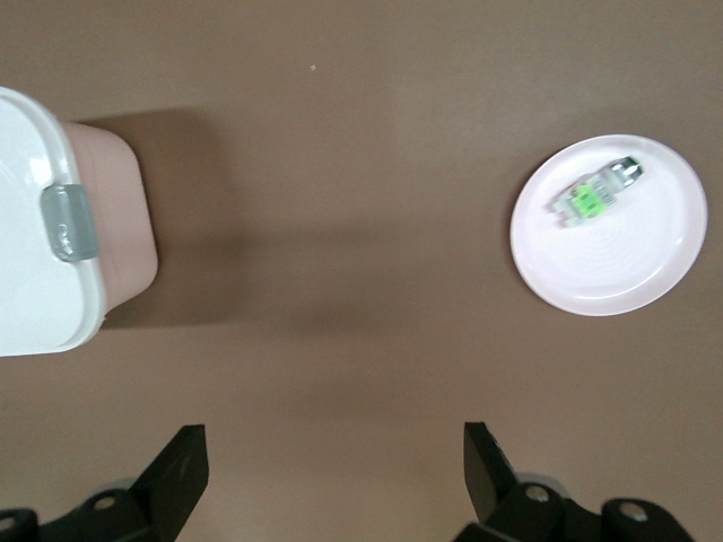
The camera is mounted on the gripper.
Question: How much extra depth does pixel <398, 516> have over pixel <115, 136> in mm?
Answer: 82 mm.

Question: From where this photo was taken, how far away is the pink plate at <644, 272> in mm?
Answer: 457 mm.

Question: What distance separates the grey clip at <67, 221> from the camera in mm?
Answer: 369 mm.

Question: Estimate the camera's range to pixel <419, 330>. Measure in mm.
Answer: 511 mm.

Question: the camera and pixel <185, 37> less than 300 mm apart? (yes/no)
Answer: No.

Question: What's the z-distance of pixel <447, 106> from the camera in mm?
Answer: 451 mm.

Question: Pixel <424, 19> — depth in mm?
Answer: 435 mm.

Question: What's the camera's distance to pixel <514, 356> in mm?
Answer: 501 mm.

